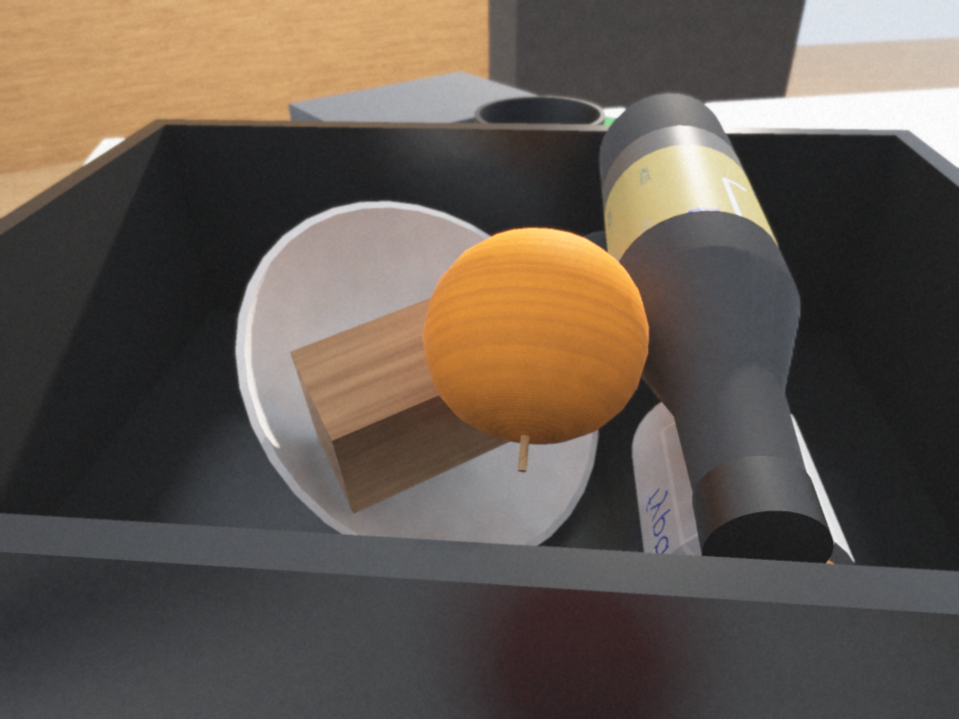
The block at (383, 408) or pixel (929, 155): which one is farther away from the camera?
Pixel (929, 155)
Between the bottle at (714, 326) and the block at (383, 408), what's the distance? A rough figure will do.
Roughly 4 inches
How far does the camera sit from pixel (764, 312)? A rough figure will do.
Roughly 9 inches
Give me the depth of the bottle at (714, 326). A rough figure will do.
Roughly 8 inches
Tell me the distance from the camera to pixel (522, 38). A rough figure will do.
Roughly 59 inches
How much farther than pixel (177, 548) is pixel (300, 257) from the camera? A rough figure will do.
Roughly 6 inches
Tell me whether pixel (638, 280) is closer to the camera than pixel (825, 134). Answer yes or no.
Yes
